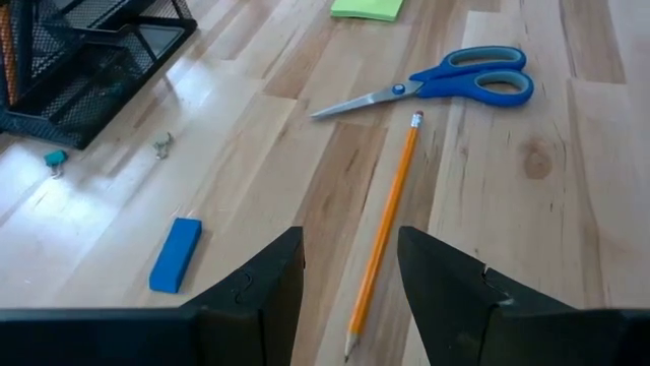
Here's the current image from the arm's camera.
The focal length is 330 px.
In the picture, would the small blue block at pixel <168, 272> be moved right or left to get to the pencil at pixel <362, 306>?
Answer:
Right
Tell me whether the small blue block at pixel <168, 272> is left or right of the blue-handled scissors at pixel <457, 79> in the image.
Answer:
Left
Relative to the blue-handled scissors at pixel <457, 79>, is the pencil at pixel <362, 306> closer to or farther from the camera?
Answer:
Closer
